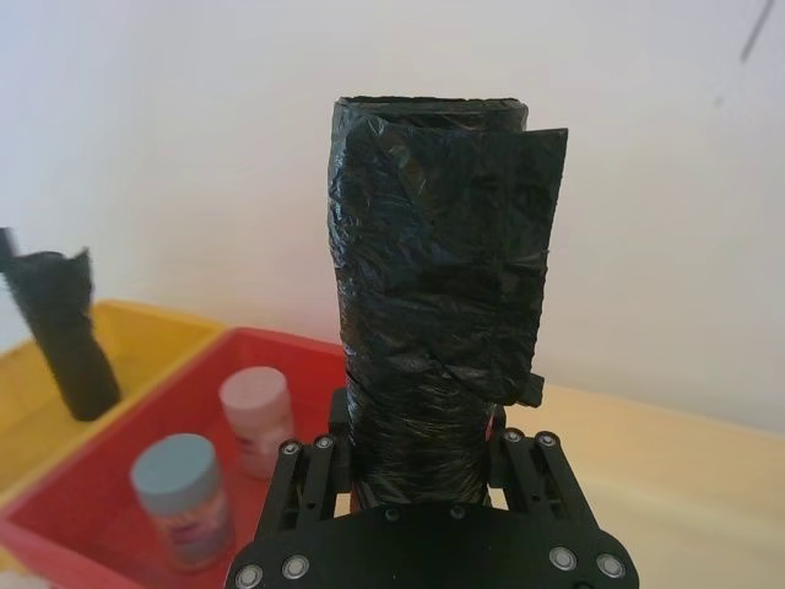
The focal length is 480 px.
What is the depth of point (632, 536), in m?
0.322
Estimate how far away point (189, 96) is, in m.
0.421
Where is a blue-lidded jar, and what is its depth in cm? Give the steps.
Position in the image: (176, 475)
Edges: (159, 440), (217, 556)
Span in the image = sqrt((217 - 159)^2 + (556 - 440)^2) = 130 px
True span ≈ 8.4 cm
Distance = focal length * true span / span in the image = 480 * 8.4 / 130 = 31.0 cm
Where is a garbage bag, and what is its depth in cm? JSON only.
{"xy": [445, 190], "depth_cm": 8.8}
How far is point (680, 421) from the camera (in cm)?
30.7
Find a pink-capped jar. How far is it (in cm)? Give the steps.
Position in the image: (254, 395)
Edges: (232, 428), (291, 417)
Span in the image = sqrt((291 - 232)^2 + (428 - 417)^2) = 60 px
True span ≈ 4.2 cm
Distance = focal length * true span / span in the image = 480 * 4.2 / 60 = 33.6 cm
